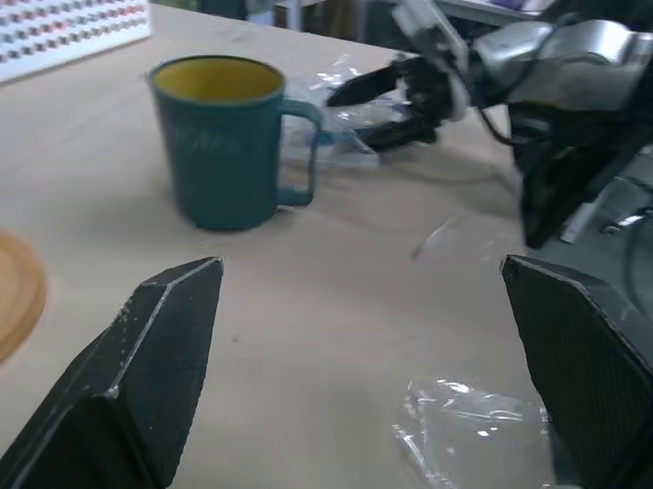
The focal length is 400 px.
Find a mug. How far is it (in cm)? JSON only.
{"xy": [219, 143], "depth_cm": 23.7}
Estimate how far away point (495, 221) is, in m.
0.31
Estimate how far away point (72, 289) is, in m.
0.23
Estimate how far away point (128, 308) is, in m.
0.07
